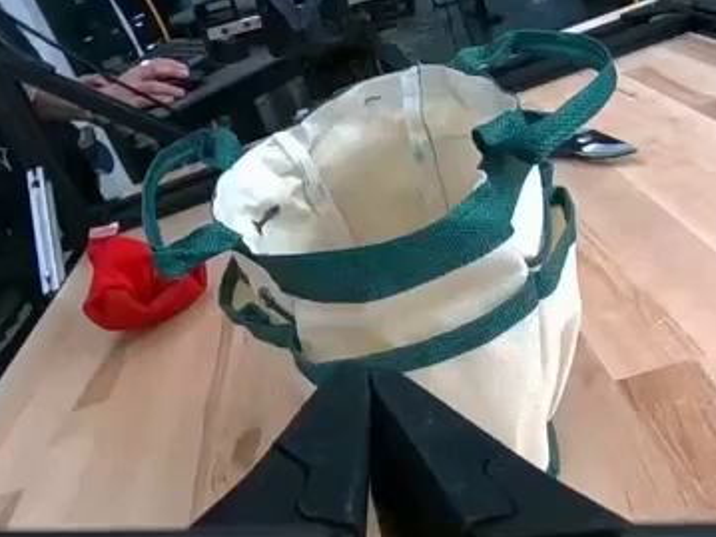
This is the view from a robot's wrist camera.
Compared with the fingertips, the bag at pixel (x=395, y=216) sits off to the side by 3.8 cm right.
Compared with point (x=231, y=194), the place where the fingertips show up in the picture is lower.
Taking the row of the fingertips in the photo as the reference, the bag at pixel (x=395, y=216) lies above it.
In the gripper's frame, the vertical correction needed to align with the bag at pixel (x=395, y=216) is 4.7 cm down.
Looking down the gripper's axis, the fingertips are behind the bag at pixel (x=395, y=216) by 27.9 cm.
